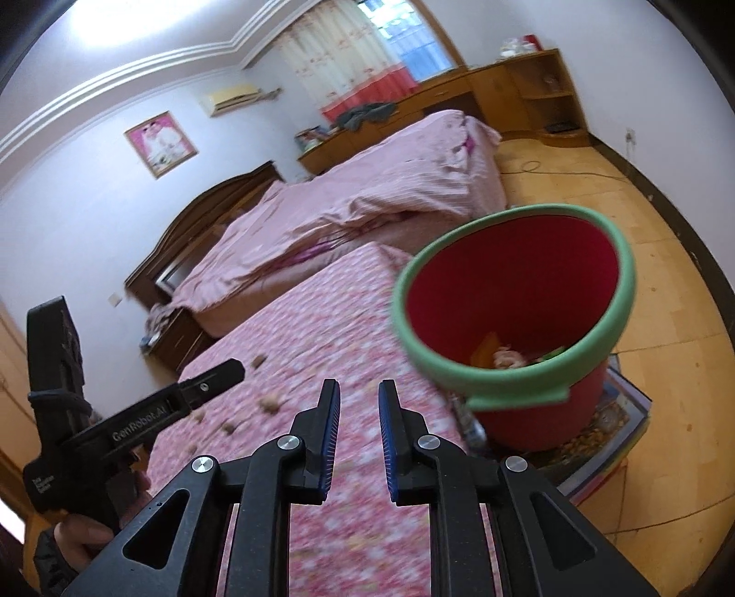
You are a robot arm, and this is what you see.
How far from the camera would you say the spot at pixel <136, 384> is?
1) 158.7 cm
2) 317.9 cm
1
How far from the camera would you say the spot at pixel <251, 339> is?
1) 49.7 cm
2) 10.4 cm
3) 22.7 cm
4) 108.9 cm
1
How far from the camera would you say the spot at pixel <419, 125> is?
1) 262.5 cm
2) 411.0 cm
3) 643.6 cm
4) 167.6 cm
4
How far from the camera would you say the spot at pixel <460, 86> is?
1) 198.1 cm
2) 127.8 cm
1
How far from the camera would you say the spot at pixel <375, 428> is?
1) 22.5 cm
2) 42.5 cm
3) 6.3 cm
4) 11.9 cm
1
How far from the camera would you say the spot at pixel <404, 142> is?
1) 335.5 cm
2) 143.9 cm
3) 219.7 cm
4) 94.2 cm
2
